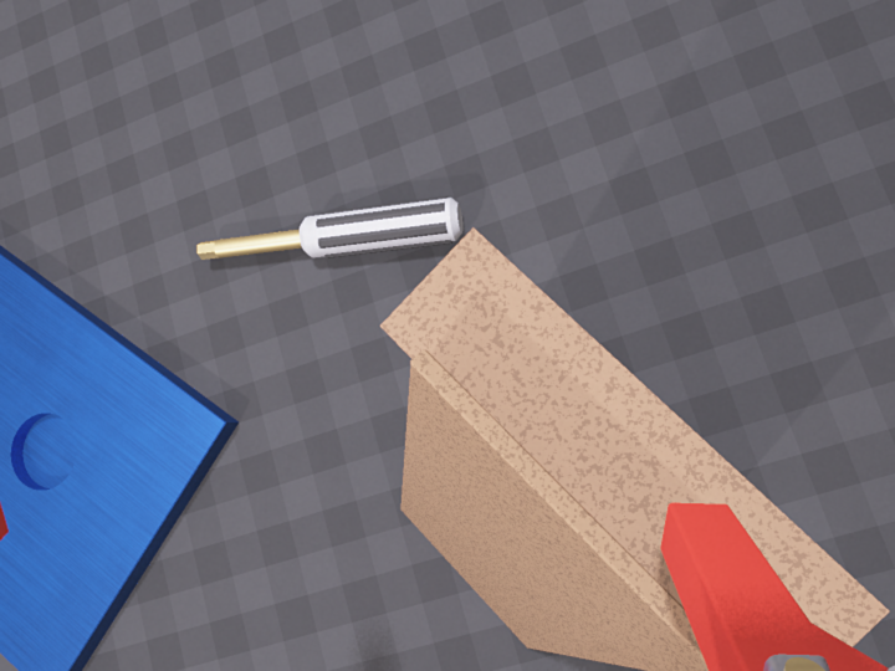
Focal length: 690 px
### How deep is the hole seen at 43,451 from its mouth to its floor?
0.3 in

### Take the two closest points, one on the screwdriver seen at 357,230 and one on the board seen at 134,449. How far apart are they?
2.3 in

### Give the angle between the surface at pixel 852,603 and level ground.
0°

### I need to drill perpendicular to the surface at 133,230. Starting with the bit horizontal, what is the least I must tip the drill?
90°

